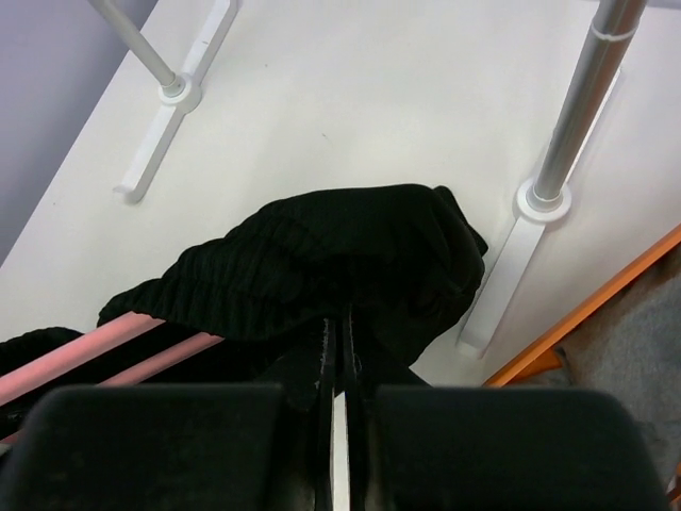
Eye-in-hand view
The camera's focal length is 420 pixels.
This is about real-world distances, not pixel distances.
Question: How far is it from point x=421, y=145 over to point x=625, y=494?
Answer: 52.1 centimetres.

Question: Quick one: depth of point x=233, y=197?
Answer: 55.9 centimetres.

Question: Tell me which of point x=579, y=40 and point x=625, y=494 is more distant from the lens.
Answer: Point x=579, y=40.

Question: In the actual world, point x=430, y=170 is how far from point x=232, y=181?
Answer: 26.4 centimetres.

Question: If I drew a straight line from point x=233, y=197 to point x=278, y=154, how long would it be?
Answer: 8.3 centimetres.

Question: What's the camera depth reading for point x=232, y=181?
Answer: 56.7 centimetres.

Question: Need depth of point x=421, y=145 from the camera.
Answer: 51.9 centimetres.

